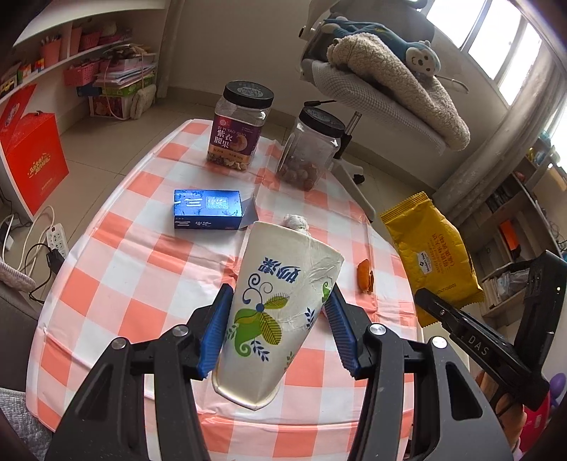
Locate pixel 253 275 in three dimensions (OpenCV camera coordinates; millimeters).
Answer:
(-11, 18, 97)

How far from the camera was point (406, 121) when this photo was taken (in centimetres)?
42.8

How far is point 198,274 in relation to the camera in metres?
0.289

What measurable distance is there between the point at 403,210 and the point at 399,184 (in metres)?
1.378

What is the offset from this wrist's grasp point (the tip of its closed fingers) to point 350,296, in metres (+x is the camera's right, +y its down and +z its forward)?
(0.122, 0.071, 0.219)

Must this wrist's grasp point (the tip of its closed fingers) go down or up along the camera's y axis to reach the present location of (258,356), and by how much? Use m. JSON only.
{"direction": "down", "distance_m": 0.020}

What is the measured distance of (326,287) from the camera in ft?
0.324

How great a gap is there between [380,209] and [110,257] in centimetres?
112.1

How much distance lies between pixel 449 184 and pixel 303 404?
5.194ft

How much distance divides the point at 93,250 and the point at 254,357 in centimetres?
31.3

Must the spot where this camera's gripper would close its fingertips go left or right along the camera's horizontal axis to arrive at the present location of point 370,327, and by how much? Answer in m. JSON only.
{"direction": "right", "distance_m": 0.035}

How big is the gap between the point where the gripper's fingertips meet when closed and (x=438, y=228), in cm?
16.8

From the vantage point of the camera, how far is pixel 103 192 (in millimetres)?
590

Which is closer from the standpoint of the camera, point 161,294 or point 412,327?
point 161,294

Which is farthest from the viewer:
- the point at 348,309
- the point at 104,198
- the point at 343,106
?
the point at 343,106

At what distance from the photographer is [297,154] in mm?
413

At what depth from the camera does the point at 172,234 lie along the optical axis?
1.013ft

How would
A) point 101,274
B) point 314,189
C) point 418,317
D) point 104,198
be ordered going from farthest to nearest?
point 104,198 > point 314,189 > point 101,274 > point 418,317

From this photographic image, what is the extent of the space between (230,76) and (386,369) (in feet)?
4.450

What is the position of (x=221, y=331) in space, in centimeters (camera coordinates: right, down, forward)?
(-2.6, 4.4, 9.0)

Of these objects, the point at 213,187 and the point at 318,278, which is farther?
the point at 213,187

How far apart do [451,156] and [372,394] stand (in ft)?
5.603

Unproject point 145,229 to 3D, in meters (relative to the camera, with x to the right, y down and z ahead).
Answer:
(-0.208, -0.009, 0.296)

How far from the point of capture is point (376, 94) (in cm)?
40.2

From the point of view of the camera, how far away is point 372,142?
48.09 inches

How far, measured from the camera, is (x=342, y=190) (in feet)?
1.714
